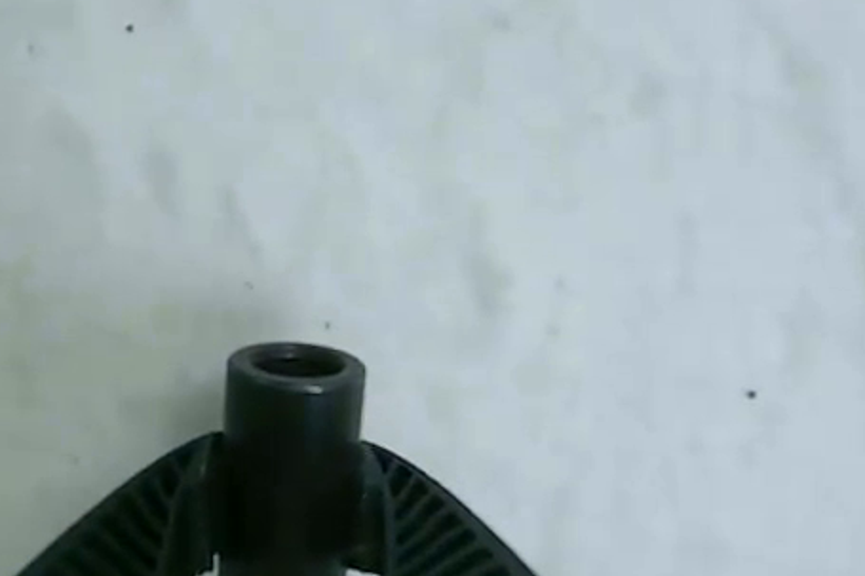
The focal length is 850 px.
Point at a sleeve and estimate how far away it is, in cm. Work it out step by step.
Location: (289, 500)
Edge pixels: (219, 483), (364, 483)
Size in pixels = 364 - 219 = 145 px
Physical size ≈ 2.0 cm
Depth = focal length × physical size / size in pixels = 850 × 2.0 / 145 = 11.7 cm
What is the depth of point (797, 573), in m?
0.138
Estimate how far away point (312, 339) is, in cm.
13.3
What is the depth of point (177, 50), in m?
0.128
